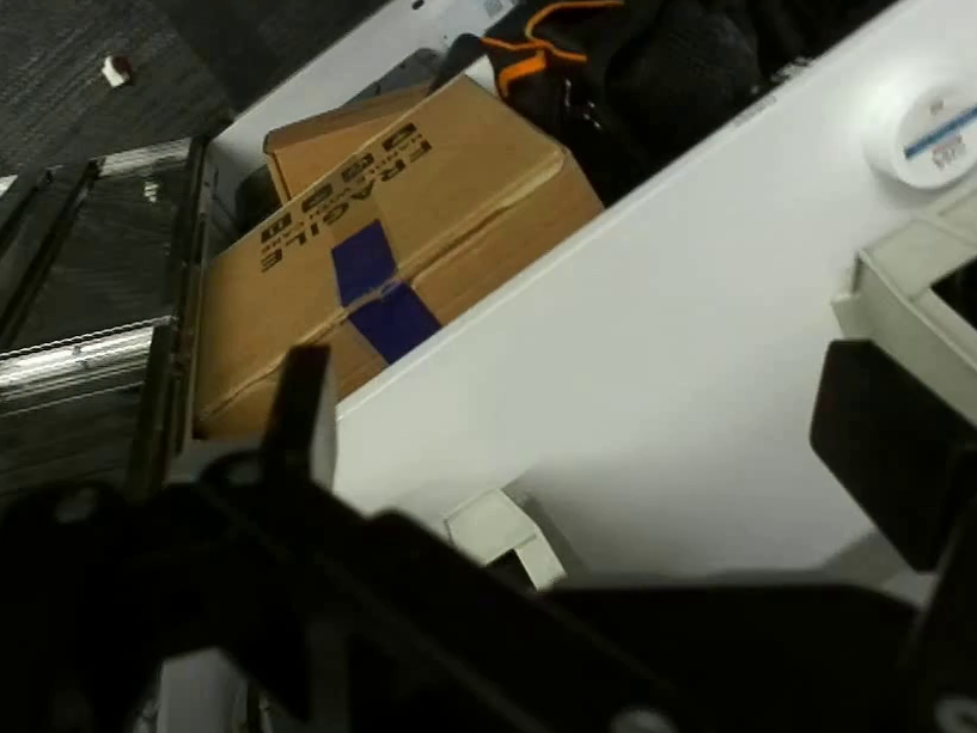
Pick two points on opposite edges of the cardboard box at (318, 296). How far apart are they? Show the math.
Physical size: about 33.0 cm
Edge pixels: (197, 385), (543, 134)
Size in pixels = sqrt((543 - 197)^2 + (385 - 134)^2) = 427 px
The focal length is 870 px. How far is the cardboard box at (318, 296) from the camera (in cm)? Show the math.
Depth = focal length * physical size / size in pixels = 870 * 33.0 / 427 = 67.2 cm
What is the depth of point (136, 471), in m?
0.533
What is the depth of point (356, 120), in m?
0.976
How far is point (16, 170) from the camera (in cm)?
153.4
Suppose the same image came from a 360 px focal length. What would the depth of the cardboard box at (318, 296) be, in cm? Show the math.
Depth = focal length * physical size / size in pixels = 360 * 33.0 / 427 = 27.8 cm
